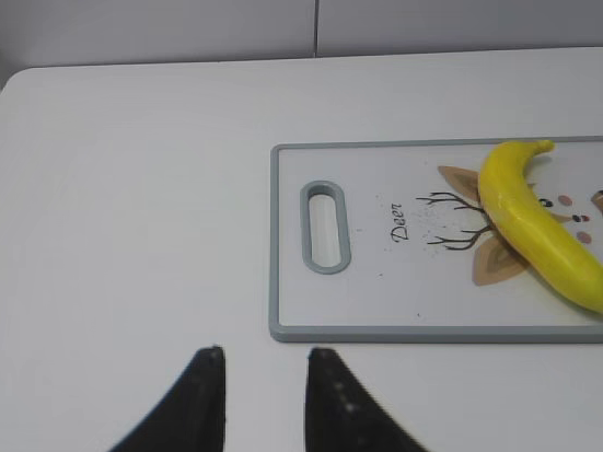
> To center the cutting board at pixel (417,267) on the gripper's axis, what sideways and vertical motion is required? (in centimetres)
Right by 12.5 centimetres, down by 9.4 centimetres.
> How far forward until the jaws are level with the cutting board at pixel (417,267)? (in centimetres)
29.7 centimetres.
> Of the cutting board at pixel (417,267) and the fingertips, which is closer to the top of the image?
The cutting board at pixel (417,267).
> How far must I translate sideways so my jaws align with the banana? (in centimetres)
Right by 21.1 centimetres.
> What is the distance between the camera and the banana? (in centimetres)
40.5 centimetres.
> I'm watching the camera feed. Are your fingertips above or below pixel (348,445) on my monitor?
Above.
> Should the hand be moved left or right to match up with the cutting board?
Right.
